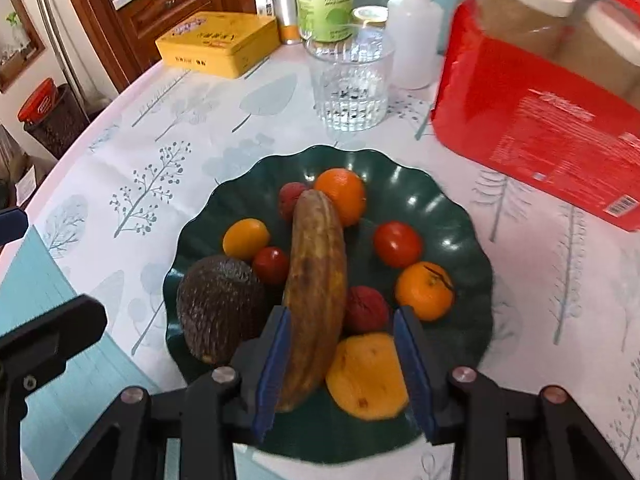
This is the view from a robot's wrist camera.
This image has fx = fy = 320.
| the banana at (x=316, y=290) width (real) | 3.6 cm |
| the orange slice at (x=367, y=375) z distance from camera | 16.0 cm |
| proximity winner the plate at (x=443, y=231) vs the banana at (x=316, y=290) | the banana |
